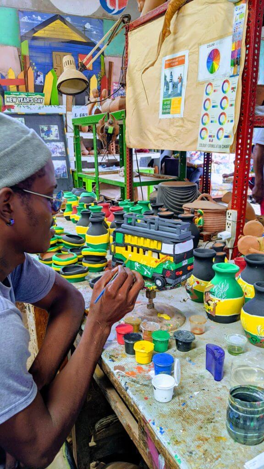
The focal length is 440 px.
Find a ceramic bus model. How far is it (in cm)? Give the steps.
Pixel: (155, 249)
Endpoints: (114, 230), (192, 267)
Apparent size = √((192 − 114)² + (267 − 230)²) = 86 px
True size ≈ 20.0 cm
Distance from the camera = focal length × true size ÷ apparent size = 440 × 20.0 ÷ 86 = 102.3 cm
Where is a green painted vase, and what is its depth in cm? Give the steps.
Pixel: (224, 295)
Endpoints: (222, 323), (225, 263)
Apparent size = √((225 − 222)² + (323 − 263)²) = 60 px
True size ≈ 13.2 cm
Distance from the camera = focal length × true size ÷ apparent size = 440 × 13.2 ÷ 60 = 96.8 cm
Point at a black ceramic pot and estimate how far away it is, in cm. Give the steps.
Pixel: (200, 274)
Endpoints: (194, 300), (206, 249)
Apparent size = √((206 − 194)² + (300 − 249)²) = 52 px
True size ≈ 12.9 cm
Distance from the camera = focal length × true size ÷ apparent size = 440 × 12.9 ÷ 52 = 109.2 cm
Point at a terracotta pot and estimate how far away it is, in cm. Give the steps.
Pixel: (209, 213)
Endpoints: (195, 200), (225, 227)
Apparent size = √((225 − 195)² + (227 − 200)²) = 40 px
True size ≈ 14.1 cm
Distance from the camera = focal length × true size ÷ apparent size = 440 × 14.1 ÷ 40 = 155.1 cm
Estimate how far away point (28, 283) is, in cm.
95.2
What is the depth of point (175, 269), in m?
0.983
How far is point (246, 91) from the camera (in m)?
1.291
